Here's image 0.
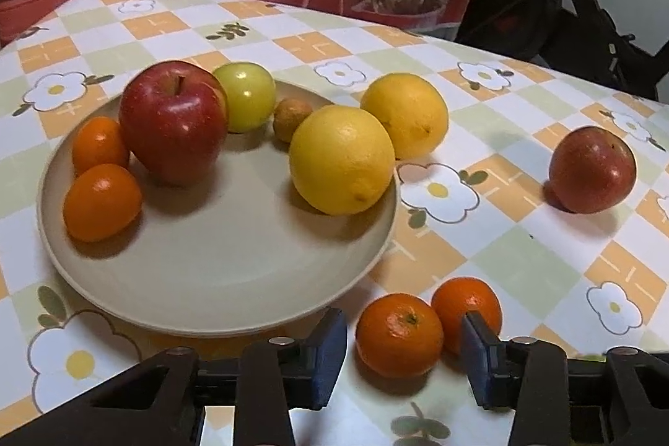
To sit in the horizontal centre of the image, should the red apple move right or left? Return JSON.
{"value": "right"}
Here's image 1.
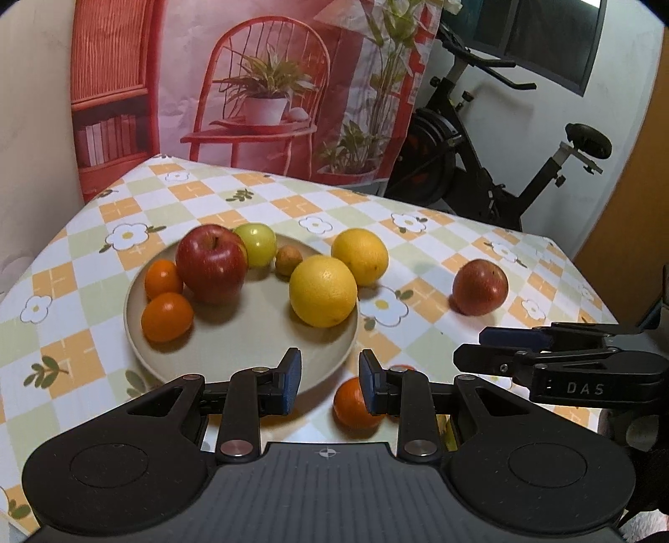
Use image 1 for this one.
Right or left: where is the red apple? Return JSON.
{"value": "left"}
